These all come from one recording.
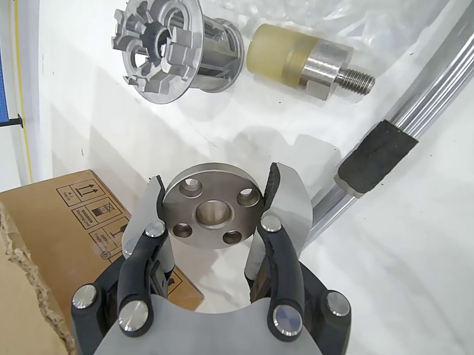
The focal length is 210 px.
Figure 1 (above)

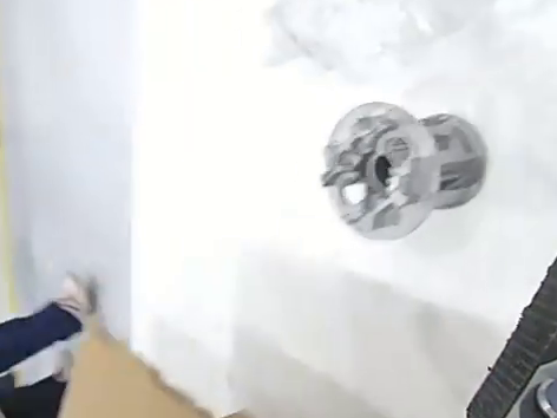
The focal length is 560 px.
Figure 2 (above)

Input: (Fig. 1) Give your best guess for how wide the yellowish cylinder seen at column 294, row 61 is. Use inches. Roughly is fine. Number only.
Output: 1
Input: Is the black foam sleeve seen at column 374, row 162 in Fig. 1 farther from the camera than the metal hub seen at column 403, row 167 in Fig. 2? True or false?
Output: False
